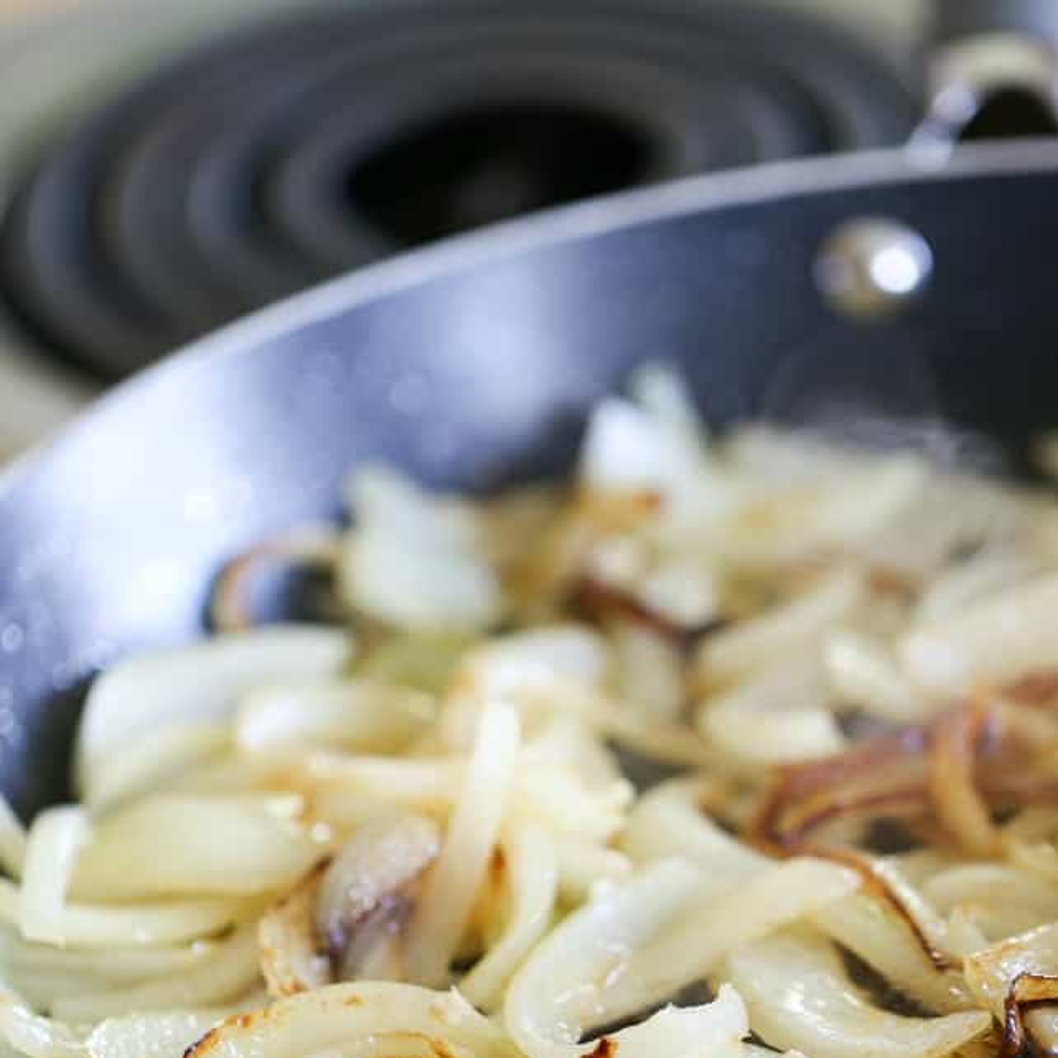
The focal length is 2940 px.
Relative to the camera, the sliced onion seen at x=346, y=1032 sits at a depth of 43.4 centimetres.
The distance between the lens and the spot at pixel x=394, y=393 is 57.4 centimetres.
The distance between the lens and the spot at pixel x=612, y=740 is 53.1 centimetres.
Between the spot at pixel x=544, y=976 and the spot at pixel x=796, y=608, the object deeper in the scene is the spot at pixel x=796, y=608.
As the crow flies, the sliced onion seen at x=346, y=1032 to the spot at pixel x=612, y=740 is 11.4 centimetres.
